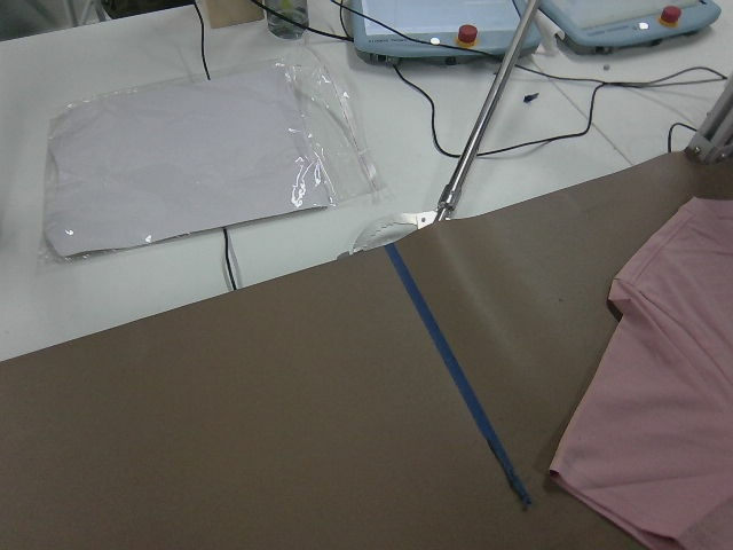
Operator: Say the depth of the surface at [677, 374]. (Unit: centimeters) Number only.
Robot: 44.4
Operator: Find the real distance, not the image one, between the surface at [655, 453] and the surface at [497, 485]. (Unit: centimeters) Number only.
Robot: 12.7
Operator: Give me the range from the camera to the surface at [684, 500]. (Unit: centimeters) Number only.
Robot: 38.7
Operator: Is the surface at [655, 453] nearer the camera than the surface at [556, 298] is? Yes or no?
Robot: Yes
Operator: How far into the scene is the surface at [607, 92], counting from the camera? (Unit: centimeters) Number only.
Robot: 82.6
